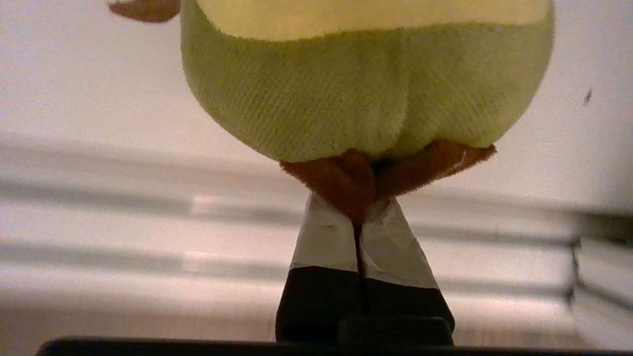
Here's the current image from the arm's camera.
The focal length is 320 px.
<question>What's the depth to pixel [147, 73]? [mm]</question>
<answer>207</answer>
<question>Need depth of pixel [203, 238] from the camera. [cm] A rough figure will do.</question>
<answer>23</answer>
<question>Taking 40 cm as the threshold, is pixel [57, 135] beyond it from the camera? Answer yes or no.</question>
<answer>no</answer>
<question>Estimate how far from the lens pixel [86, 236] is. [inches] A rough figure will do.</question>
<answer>8</answer>
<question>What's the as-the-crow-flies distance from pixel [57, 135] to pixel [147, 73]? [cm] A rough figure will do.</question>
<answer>7</answer>
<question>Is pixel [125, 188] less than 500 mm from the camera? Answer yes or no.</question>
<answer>yes</answer>
